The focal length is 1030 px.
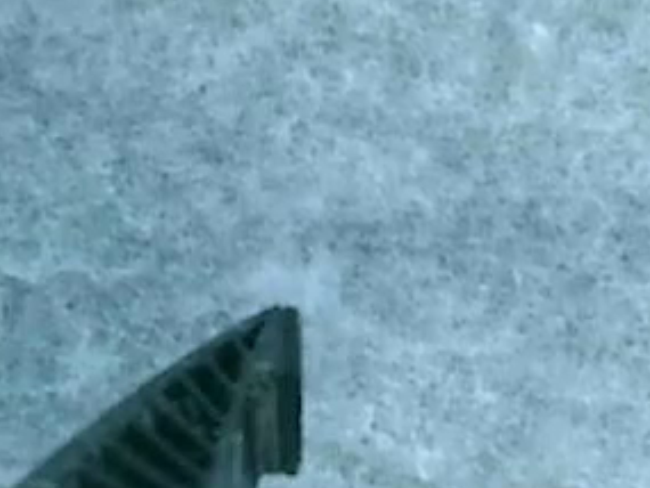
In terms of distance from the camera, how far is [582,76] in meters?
0.140

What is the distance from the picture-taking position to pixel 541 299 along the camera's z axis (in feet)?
0.459

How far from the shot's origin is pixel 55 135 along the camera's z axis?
0.454 feet

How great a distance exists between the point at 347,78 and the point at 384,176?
0.047 ft

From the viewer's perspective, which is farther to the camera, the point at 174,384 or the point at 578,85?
the point at 578,85

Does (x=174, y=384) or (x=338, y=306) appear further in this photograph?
(x=338, y=306)

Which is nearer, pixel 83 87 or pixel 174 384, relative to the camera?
pixel 174 384

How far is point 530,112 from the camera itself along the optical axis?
0.140 m

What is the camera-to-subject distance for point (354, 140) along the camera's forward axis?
0.457 feet

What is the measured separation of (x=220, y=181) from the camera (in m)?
0.139

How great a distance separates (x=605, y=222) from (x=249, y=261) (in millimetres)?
49

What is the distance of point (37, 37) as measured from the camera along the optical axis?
0.138 meters

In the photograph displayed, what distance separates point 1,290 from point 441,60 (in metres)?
0.066

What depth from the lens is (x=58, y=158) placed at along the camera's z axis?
138 millimetres

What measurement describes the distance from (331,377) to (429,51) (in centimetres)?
4.6

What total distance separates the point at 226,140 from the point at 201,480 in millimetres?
53

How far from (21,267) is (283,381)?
4.3 centimetres

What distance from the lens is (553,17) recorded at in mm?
140

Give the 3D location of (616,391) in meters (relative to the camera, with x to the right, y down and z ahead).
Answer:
(0.040, 0.020, 0.140)

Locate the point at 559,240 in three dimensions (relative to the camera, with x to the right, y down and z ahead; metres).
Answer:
(0.032, 0.000, 0.140)

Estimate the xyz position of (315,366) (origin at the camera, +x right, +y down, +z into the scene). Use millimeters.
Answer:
(-1, 16, 139)
